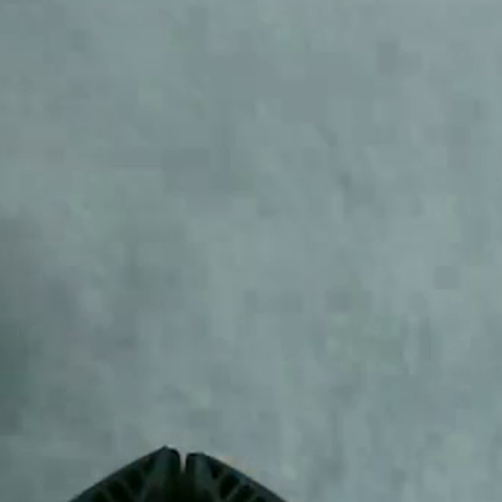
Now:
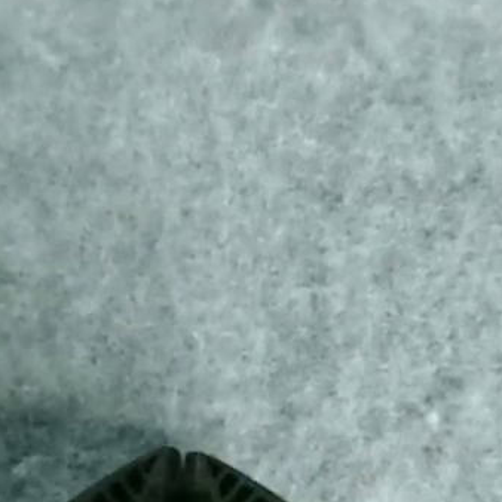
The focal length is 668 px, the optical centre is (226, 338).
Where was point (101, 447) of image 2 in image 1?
out of view
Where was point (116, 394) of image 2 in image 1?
hidden
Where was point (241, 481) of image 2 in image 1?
on the gripper
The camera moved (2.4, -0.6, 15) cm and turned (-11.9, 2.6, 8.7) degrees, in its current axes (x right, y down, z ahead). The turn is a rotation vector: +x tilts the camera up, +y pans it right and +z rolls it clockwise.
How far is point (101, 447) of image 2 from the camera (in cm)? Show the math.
Same point in image 1: out of view, so can't triangulate
Depth ~ 12.2 cm
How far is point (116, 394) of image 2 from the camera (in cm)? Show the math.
Same point in image 1: hidden, so can't triangulate
Depth ~ 12.3 cm
